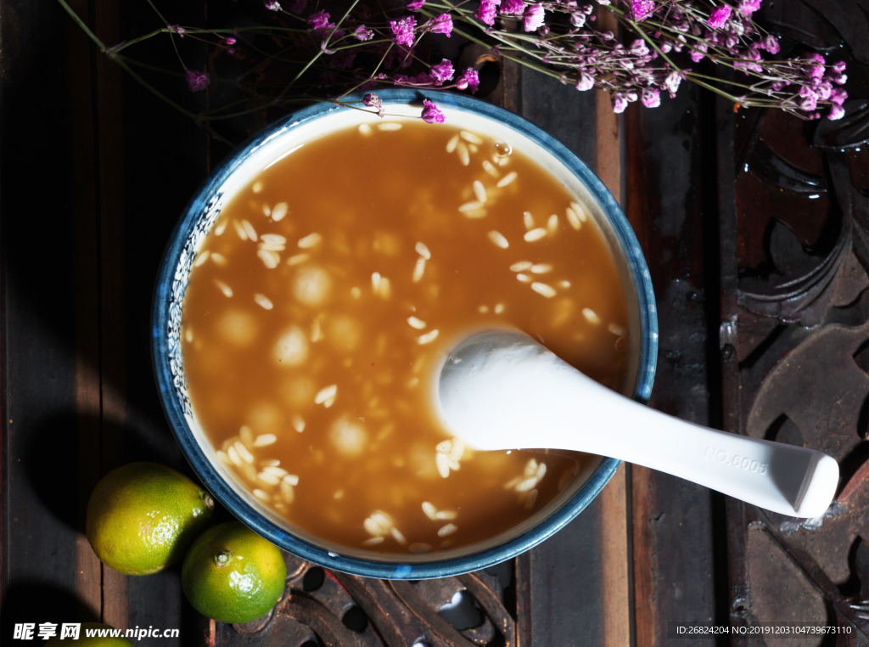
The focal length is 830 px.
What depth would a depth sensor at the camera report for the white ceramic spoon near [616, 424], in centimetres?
24.6

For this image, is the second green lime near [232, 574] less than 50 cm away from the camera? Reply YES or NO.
YES

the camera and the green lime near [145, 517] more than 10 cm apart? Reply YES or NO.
YES

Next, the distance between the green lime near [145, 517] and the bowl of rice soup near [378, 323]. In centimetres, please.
10.4

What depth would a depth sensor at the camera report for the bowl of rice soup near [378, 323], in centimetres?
27.0

